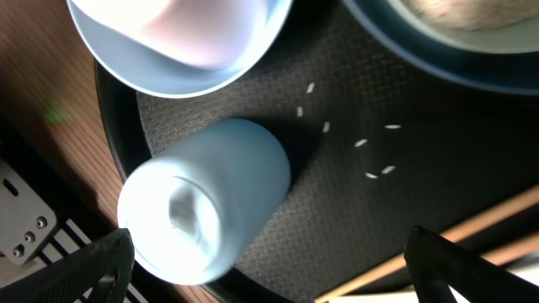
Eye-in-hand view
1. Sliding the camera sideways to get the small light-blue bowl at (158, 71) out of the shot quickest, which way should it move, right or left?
right
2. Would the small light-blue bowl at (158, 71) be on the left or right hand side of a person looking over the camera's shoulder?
left
